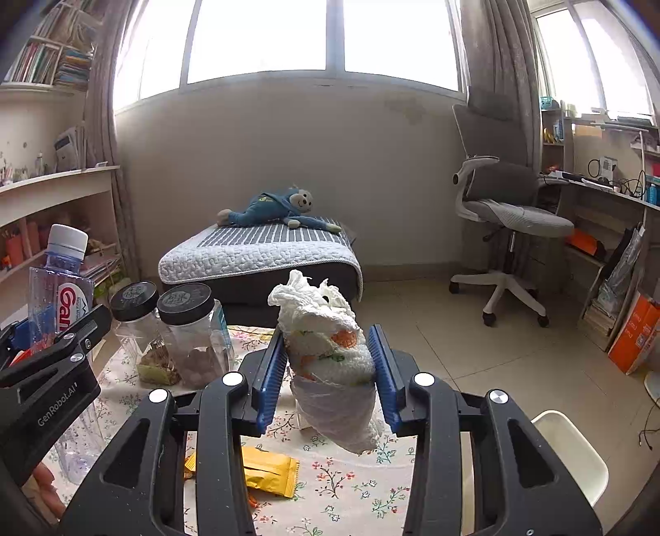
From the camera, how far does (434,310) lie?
3.531 ft

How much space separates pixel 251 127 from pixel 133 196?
74.3 cm

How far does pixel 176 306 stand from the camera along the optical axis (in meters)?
0.313

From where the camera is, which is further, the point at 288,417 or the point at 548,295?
the point at 548,295

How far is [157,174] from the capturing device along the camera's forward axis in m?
1.018

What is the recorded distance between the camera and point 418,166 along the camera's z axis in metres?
1.175

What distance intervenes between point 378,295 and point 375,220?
1.229 ft

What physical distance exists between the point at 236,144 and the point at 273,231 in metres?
0.576

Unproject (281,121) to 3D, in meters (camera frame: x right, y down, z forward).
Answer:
(-0.228, -0.687, 1.026)

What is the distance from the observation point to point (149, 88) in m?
0.859

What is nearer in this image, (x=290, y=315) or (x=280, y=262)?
(x=290, y=315)

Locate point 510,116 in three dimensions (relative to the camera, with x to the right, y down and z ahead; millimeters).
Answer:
(1041, -885, 986)

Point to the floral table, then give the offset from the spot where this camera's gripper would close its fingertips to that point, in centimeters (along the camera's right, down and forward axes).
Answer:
(351,487), offset (2.4, 22.2, 9.0)

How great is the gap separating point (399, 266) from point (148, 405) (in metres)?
1.379

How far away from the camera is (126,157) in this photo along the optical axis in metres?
0.944

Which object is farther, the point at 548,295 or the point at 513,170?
the point at 548,295

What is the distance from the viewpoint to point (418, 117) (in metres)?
1.079

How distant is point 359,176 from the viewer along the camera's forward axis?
1168mm

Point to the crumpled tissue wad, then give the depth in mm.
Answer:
[330,354], 95 mm
